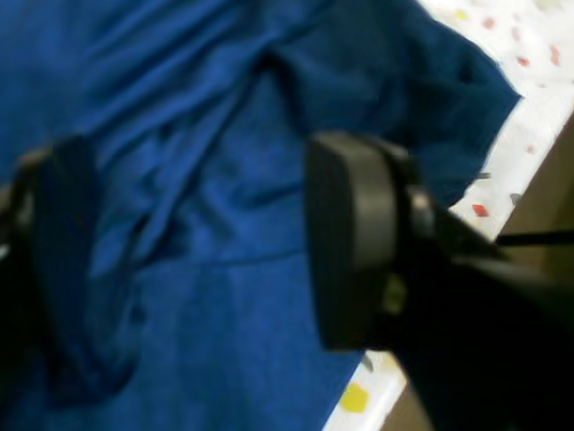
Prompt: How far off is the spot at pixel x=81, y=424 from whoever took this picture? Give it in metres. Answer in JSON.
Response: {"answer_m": 0.149}

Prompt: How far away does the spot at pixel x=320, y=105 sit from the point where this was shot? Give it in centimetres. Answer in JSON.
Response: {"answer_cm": 21.5}

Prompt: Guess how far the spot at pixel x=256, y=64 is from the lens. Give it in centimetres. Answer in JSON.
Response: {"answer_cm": 20.6}

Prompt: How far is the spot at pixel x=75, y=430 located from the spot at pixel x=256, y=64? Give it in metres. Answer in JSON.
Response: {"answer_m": 0.150}

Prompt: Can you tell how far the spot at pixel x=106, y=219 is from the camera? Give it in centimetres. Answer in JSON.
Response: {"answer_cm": 16.3}

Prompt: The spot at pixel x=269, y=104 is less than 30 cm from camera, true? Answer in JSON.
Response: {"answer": true}

